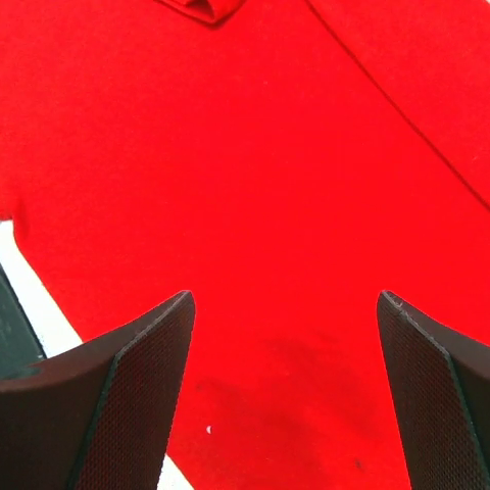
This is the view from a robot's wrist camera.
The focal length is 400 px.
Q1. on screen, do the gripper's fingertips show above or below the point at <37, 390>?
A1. The gripper's fingertips appear above the point at <37, 390> in the picture.

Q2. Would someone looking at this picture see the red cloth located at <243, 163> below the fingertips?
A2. No.

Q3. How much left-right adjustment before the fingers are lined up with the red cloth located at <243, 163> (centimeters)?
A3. It comes to 2.9 cm to the left.

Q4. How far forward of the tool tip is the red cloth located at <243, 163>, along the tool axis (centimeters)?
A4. Approx. 13.5 cm.

